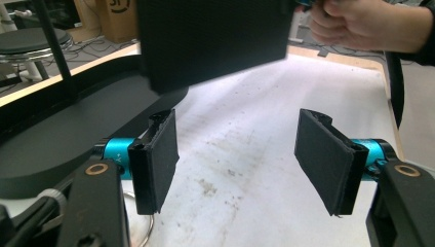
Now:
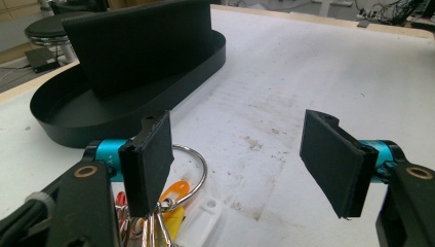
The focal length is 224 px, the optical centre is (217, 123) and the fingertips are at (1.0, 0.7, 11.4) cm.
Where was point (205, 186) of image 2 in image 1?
[151, 242]
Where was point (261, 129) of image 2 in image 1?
[217, 170]
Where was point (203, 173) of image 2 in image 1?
[151, 225]
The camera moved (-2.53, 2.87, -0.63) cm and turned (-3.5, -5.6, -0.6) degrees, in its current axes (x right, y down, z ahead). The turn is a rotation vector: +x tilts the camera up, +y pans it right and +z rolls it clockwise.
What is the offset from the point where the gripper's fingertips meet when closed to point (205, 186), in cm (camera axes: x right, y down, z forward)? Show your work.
Match in image 1: (151, 242)
Lens distortion: small
Corrected for the turn = (151, 242) rotated by (3.5, 5.6, 0.6) degrees = (175, 222)
Shift in y = 222 − 186 = 36 px
Pixels from centre = 222 − 123 = 99 px
Depth = (focal length × move down − pixels from centre × move ahead) / shift = (224 × 2.87 − 99 × (-0.63)) / 36 = (642.88 − (-62.37)) / 36 = 705.25 / 36 = 19.6 cm
Right of the camera = (x − centre x) × depth / focal length = (205 − 217) × 19.6 / 224 = -1.1 cm
Down from the camera = (y − centre y) × depth / focal length = (186 − 123) × 19.6 / 224 = 5.5 cm
From the fingertips = (right, down, depth) − fingertips = (-1.1, 5.5, 19.6) − (1.0, 0.7, 11.4) = (-2.1, 4.8, 8.2) cm
Between the fingers? no
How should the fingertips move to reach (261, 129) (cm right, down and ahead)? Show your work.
Match in image 1: (217, 170)
Lens distortion: small
Corrected for the turn = (217, 170) rotated by (3.5, 5.6, 0.6) degrees = (238, 156)
Shift in y = 156 − 129 = 27 px
Pixels from centre = 156 − 123 = 33 px
Depth = (focal length × move down − pixels from centre × move ahead) / shift = (224 × 2.87 − 33 × (-0.63)) / 27 = (642.88 − (-20.79)) / 27 = 663.67 / 27 = 24.6 cm
Right of the camera = (x − centre x) × depth / focal length = (261 − 217) × 24.6 / 224 = 4.8 cm
Down from the camera = (y − centre y) × depth / focal length = (129 − 123) × 24.6 / 224 = 0.7 cm
From the fingertips = (right, down, depth) − fingertips = (4.8, 0.7, 24.6) − (1.0, 0.7, 11.4) = (3.8, 0.0, 13.2) cm
Between the fingers? no
